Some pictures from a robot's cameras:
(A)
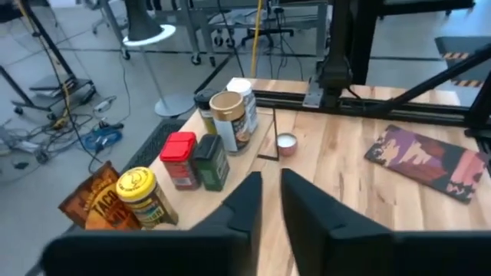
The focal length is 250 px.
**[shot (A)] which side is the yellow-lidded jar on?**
Left.

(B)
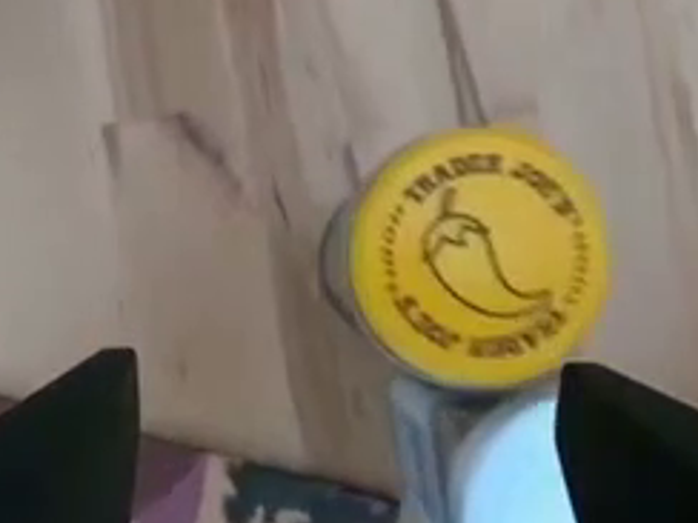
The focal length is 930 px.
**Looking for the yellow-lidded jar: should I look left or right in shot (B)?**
Right.

